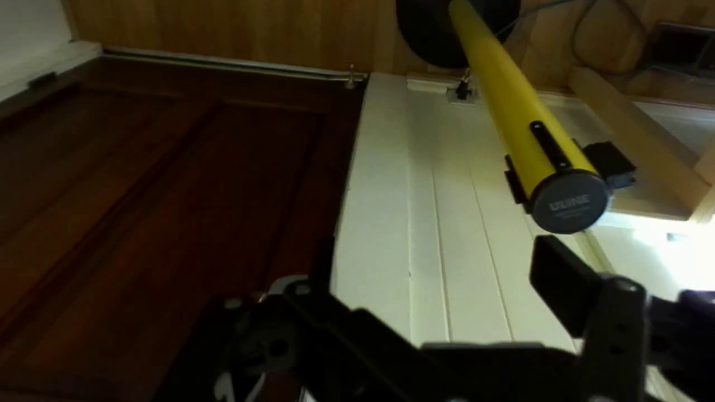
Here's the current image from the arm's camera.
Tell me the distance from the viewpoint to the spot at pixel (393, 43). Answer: The depth is 115.1 cm.
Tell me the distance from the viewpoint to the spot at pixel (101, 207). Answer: The depth is 70.4 cm.
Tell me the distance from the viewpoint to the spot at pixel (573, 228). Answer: The depth is 37.8 cm.
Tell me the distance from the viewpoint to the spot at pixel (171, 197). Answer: The depth is 73.9 cm.
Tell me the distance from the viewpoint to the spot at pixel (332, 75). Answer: The depth is 122.9 cm.
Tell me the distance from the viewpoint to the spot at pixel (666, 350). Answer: The depth is 11.4 cm.
